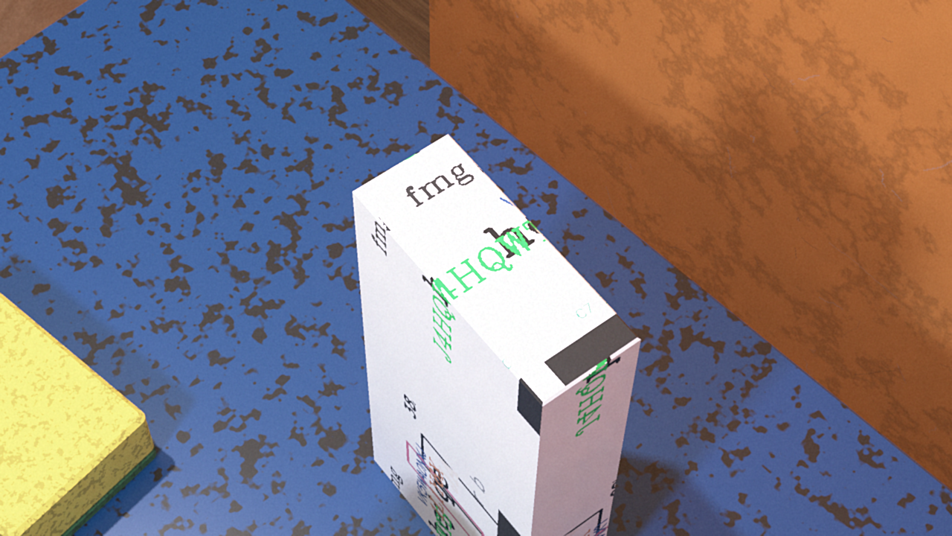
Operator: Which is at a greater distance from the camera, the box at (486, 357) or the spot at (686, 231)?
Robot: The spot at (686, 231)
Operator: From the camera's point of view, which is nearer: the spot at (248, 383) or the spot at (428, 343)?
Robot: The spot at (428, 343)
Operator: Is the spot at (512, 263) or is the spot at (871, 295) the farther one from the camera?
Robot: The spot at (871, 295)
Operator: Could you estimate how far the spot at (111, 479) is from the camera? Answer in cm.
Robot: 68.1 cm
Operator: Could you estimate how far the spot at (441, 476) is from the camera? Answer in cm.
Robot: 63.4 cm
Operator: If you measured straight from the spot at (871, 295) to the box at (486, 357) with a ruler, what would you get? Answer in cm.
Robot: 44.4 cm
